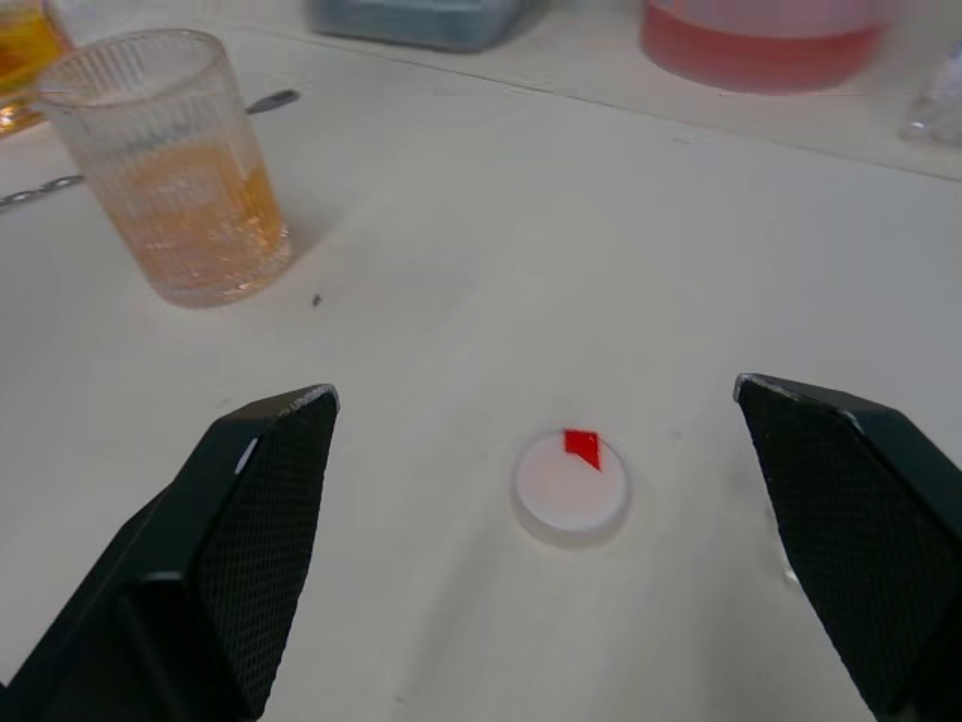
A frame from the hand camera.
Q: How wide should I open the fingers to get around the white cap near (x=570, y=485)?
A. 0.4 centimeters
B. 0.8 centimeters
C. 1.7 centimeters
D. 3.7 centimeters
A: D
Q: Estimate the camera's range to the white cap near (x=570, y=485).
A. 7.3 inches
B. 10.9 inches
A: A
